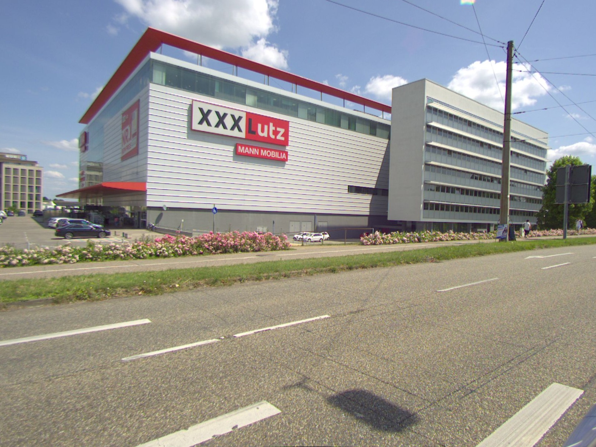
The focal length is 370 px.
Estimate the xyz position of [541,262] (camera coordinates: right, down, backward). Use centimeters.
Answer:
(879, 133, -1306)

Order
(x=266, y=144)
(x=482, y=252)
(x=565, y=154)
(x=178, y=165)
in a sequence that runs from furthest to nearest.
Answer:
(x=266, y=144), (x=178, y=165), (x=565, y=154), (x=482, y=252)

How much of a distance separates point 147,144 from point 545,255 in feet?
168

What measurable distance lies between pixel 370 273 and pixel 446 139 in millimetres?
66517

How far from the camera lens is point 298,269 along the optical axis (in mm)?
10089

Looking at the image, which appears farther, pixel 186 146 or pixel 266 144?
pixel 266 144

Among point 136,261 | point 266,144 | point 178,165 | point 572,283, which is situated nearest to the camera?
point 572,283

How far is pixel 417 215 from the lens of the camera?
6585 cm

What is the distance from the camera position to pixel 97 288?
7.16m

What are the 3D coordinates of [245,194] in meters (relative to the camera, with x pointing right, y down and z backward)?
(-8.82, -4.81, -63.00)

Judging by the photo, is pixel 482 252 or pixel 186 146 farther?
pixel 186 146

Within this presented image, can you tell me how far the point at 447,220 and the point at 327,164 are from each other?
25.6 metres

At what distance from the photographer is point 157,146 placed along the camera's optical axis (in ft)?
178

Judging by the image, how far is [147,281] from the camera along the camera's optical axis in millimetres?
7737

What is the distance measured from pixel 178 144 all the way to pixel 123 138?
15.3 metres

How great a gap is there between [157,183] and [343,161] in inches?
1474

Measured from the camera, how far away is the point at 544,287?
8.00 meters

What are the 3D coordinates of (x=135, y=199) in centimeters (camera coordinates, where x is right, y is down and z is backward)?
(-2529, -362, -5839)

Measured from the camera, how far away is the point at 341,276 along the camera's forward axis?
9651mm

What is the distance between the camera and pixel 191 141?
5712cm

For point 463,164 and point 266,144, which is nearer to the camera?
point 266,144

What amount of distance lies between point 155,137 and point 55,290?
51.6 m

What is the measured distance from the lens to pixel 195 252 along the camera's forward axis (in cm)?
1351
